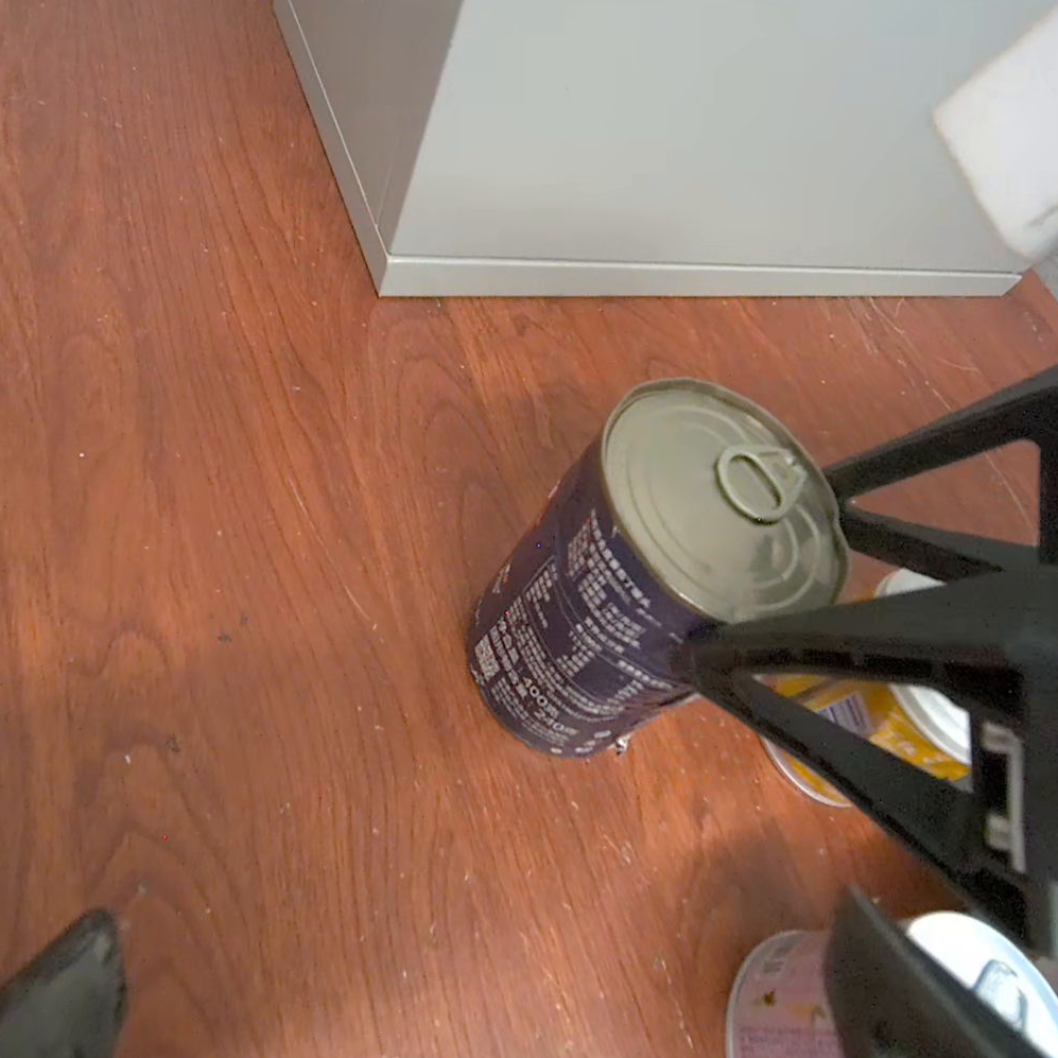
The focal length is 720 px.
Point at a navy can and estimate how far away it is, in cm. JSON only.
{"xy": [683, 533], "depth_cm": 17.5}
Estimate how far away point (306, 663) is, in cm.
23.8
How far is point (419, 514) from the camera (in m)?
0.28
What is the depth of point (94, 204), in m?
0.30
